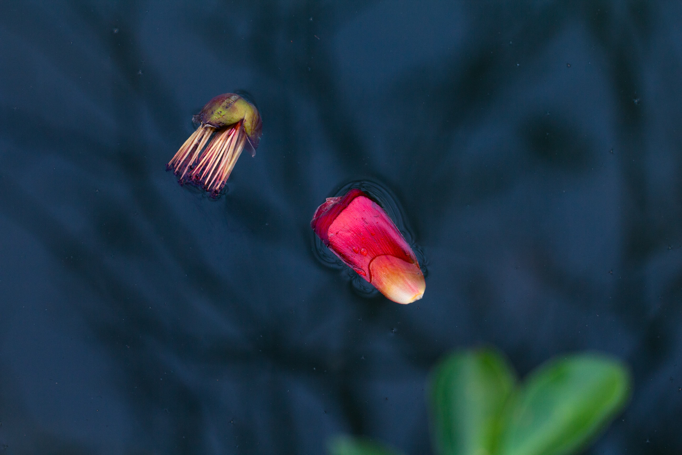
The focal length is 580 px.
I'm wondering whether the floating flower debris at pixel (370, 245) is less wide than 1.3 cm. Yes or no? No.
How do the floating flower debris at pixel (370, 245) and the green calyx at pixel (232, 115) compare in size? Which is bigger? The floating flower debris.
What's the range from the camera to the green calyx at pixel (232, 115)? 23.9 cm.
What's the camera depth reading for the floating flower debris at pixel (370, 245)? 22.8 cm.
